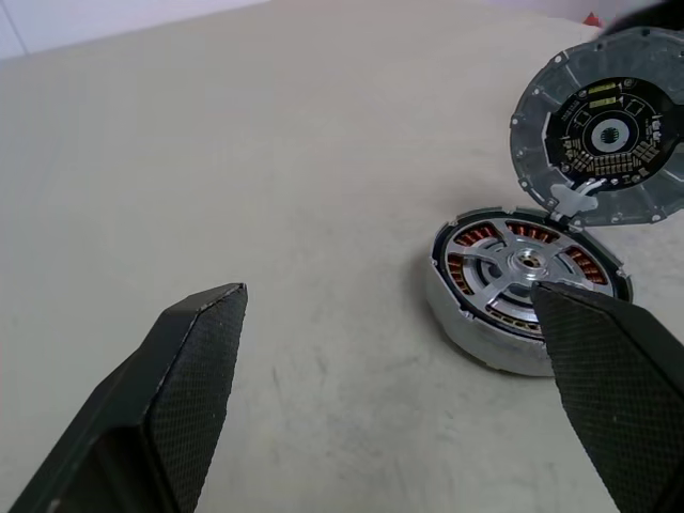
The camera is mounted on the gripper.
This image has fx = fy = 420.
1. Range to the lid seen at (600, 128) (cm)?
19.0 centimetres
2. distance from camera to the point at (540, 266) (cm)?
20.0 centimetres
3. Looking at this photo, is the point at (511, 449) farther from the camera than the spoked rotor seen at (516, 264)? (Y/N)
N
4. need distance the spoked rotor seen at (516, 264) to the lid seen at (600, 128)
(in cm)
7.2 centimetres
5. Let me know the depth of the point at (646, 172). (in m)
0.185 metres
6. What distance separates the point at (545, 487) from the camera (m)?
0.151 metres
